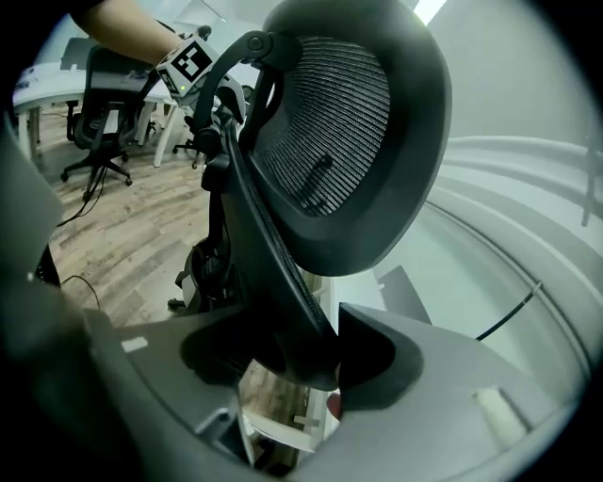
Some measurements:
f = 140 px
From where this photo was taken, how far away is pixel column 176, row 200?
Around 105.4 centimeters
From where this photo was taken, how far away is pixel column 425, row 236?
Around 123.3 centimeters
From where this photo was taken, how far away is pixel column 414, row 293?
Around 75.4 centimeters
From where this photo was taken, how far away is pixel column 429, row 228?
Around 124.9 centimeters
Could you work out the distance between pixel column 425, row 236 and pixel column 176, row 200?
Around 250.4 centimeters
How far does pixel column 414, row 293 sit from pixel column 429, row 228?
Around 94.4 centimeters
